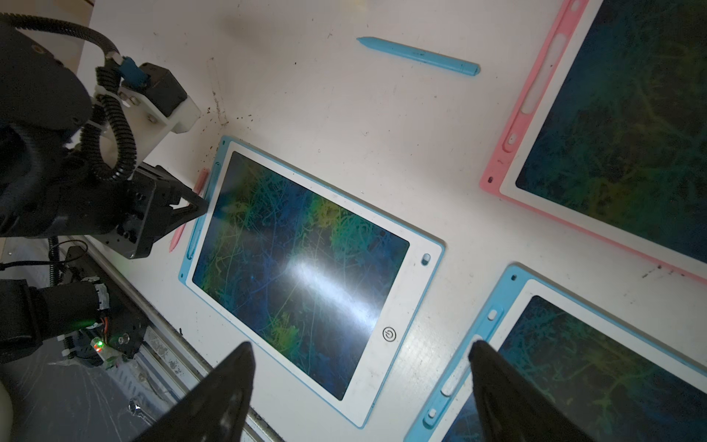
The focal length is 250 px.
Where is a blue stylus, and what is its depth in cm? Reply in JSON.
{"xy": [462, 66], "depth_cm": 21.7}
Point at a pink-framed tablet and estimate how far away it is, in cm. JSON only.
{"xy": [600, 155], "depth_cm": 18.3}
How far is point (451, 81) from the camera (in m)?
0.221
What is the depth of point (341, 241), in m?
0.252
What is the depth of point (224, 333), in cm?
30.8
